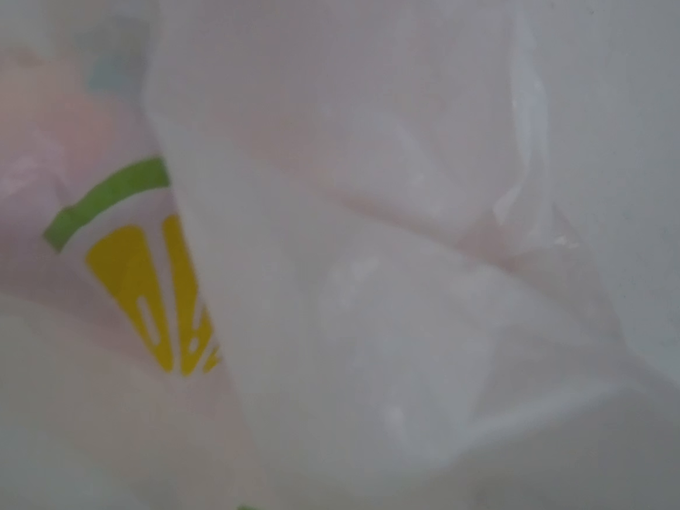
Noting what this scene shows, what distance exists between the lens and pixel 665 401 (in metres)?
0.15

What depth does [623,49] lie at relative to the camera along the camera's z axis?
6.35 inches

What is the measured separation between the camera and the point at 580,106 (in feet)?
0.52

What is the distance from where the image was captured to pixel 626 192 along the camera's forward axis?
0.15 meters

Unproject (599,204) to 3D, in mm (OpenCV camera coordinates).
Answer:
(94, -17, 154)

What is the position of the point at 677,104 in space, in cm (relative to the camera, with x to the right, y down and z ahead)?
(12.4, -5.3, 15.9)

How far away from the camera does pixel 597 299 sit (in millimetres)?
151

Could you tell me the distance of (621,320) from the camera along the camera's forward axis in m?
0.15

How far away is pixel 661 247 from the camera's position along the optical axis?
0.15m

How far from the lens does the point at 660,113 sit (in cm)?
15.8

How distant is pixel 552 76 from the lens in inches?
6.35
